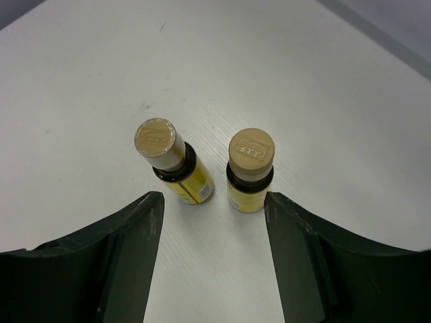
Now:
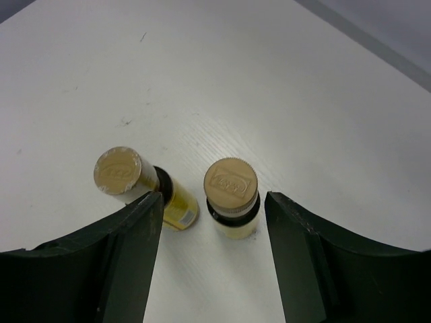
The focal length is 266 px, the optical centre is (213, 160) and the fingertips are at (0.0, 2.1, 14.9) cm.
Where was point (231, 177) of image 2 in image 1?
[252, 144]
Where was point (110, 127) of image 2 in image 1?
[134, 110]
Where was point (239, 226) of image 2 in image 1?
[254, 192]
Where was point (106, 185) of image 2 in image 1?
[145, 149]
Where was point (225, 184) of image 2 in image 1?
[247, 150]
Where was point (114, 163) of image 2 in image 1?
[152, 132]
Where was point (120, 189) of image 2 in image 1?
[157, 153]
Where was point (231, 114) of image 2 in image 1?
[245, 99]
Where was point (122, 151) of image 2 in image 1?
[158, 121]
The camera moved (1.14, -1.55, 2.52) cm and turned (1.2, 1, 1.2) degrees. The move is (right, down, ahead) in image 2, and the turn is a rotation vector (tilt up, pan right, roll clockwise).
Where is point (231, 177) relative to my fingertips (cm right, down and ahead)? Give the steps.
In image 1: (252, 144)
Lens distortion: small
Corrected for the turn = (252, 144) rotated by (-1.2, -1, -1.2) degrees = (247, 149)
Shift in y = 149 - 177 = -28 px
Pixels from centre = 149 - 160 = -11 px
Depth = (focal length * move down - pixels from centre * move ahead) / shift = (266 * (-1.55) - (-11) * 2.52) / (-28) = (-412.3 - (-27.72)) / (-28) = -384.58 / (-28) = 13.7 cm
Right of the camera = (x - centre x) * depth / focal length = (231 - 213) * 13.7 / 266 = 0.9 cm
Down from the camera = (y - centre y) * depth / focal length = (177 - 160) * 13.7 / 266 = 0.9 cm
Offset = (right, down, depth) - fingertips = (0.9, 0.9, 13.7) - (0.0, 2.1, 14.9) = (0.9, -1.2, -1.2) cm
Between the fingers? maybe
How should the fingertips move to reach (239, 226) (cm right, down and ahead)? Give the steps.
In image 1: (254, 192)
Lens distortion: small
Corrected for the turn = (254, 192) rotated by (-1.2, -1, -1.2) degrees = (250, 197)
Shift in y = 197 - 226 = -29 px
Pixels from centre = 197 - 160 = 37 px
Depth = (focal length * move down - pixels from centre * move ahead) / shift = (266 * (-1.55) - 37 * 2.52) / (-29) = (-412.3 - 93.24) / (-29) = -505.54 / (-29) = 17.4 cm
Right of the camera = (x - centre x) * depth / focal length = (239 - 213) * 17.4 / 266 = 1.7 cm
Down from the camera = (y - centre y) * depth / focal length = (226 - 160) * 17.4 / 266 = 4.3 cm
Offset = (right, down, depth) - fingertips = (1.7, 4.3, 17.4) - (0.0, 2.1, 14.9) = (1.7, 2.2, 2.5) cm
Between the fingers? no
